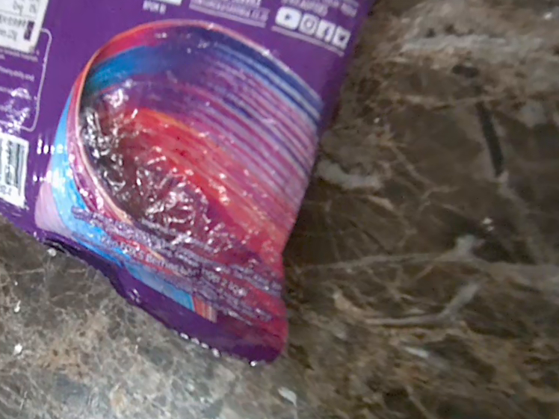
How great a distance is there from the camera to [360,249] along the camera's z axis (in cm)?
13.8

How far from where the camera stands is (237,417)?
5.56 inches

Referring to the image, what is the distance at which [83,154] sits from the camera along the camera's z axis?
0.12 m

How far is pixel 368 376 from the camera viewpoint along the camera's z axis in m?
0.14

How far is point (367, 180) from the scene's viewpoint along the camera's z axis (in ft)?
0.46

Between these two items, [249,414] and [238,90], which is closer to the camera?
[238,90]

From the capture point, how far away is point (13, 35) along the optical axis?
121 mm

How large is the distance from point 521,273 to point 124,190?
92 millimetres

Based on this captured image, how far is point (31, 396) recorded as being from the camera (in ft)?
0.51

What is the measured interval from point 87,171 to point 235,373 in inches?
2.64

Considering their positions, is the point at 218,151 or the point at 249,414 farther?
the point at 249,414

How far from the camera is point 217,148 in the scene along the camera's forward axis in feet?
0.38

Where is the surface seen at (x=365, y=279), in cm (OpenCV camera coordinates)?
(2.0, 1.7, 13.8)

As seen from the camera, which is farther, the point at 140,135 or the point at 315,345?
the point at 315,345

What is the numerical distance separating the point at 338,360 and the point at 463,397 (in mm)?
28

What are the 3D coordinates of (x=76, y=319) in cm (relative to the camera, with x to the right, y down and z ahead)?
(-6.6, 3.4, 15.3)

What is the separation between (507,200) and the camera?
0.13 meters

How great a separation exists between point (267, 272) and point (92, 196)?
0.155ft

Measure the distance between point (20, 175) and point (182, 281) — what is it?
5.3 cm

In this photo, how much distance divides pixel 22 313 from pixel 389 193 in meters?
0.12

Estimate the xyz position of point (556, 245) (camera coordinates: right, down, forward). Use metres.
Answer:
(0.057, 0.008, 0.131)
